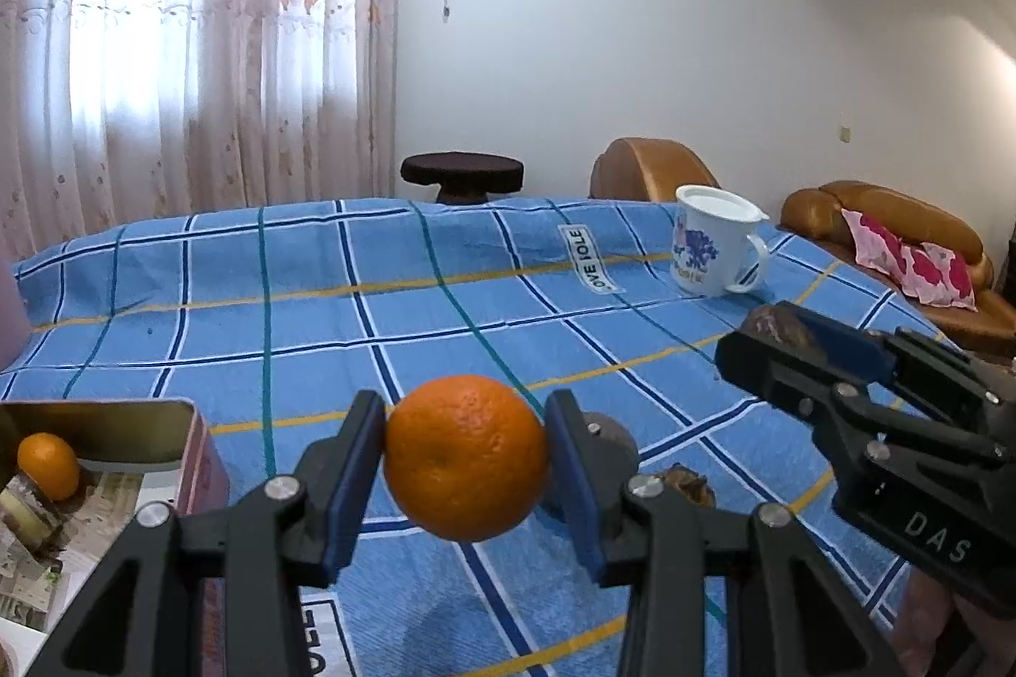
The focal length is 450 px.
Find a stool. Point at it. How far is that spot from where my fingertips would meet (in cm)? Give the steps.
Where the fingertips would meet: pixel (463, 405), depth ~ 13.1 cm
Stool: pixel (466, 178), depth ~ 203.9 cm
Ahead = object depth - fingertip depth = 203.9 - 13.1 = 190.8 cm
Right of the fingertips ~ 1.4 cm
Down from the fingertips ~ -54.4 cm
Straight-line distance = sqrt(ahead**2 + right**2 + down**2) = sqrt(190.8**2 + 1.4**2 + (-54.4)**2) = 198.4 cm
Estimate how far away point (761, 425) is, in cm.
22.9
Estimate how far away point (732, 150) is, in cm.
219.9
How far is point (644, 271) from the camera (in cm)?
46.0
